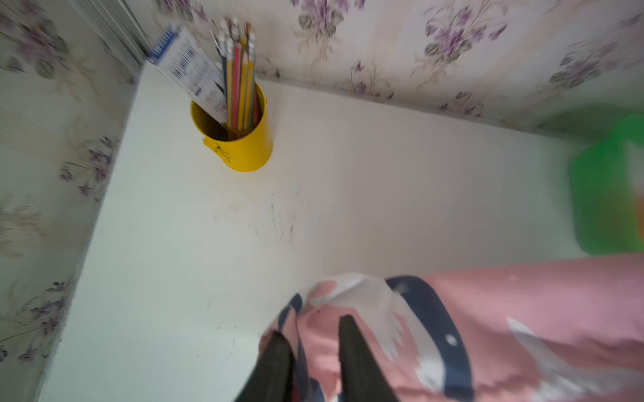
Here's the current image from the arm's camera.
If the jaws kept going straight ahead, would they pass within 2 inches of the yellow cup? Return JSON. Answer: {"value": false}
Is the gripper going to be short of the yellow cup even after moving 19 inches in the direction it points? Return JSON. Answer: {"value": false}
